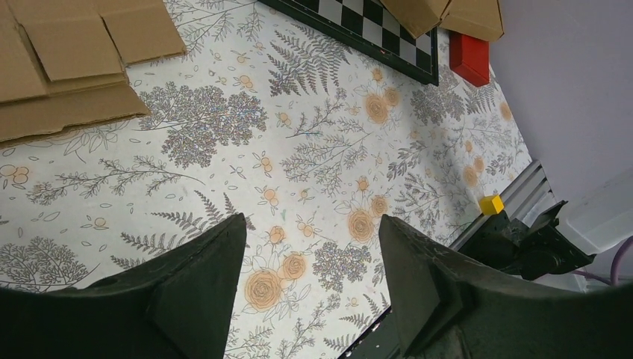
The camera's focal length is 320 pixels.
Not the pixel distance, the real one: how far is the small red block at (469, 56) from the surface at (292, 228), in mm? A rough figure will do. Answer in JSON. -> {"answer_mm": 469}
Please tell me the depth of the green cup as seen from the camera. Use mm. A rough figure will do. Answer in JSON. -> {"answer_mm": null}
